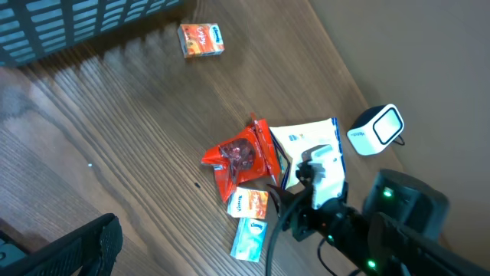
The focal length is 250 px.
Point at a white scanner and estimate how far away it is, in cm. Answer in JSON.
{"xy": [377, 128], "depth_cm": 61.9}
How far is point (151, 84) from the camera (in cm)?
41.1
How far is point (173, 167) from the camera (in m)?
0.42
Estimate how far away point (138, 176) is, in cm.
38.8
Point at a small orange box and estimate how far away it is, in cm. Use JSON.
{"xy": [200, 40], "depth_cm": 43.5}
